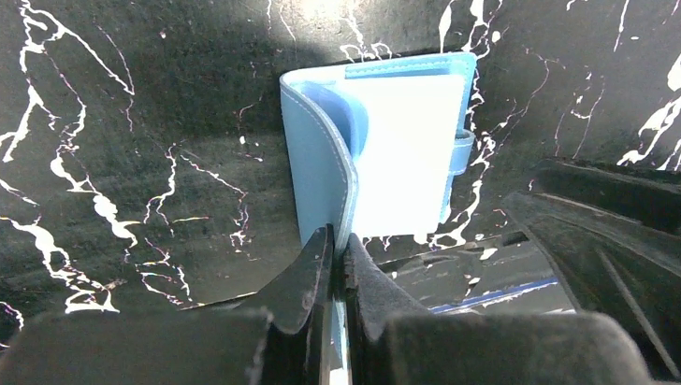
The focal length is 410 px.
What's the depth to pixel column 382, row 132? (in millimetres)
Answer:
Pixel column 382, row 132 sits about 177 millimetres away.
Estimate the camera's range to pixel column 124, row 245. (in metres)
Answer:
Roughly 0.202 metres.
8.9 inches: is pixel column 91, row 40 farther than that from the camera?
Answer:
no
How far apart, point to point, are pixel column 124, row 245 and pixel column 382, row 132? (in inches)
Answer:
Somewhere around 5.5 inches.
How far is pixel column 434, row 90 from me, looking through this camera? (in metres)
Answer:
Roughly 0.172 metres.
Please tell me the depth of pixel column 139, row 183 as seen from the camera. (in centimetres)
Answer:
Estimated at 18.0 centimetres.
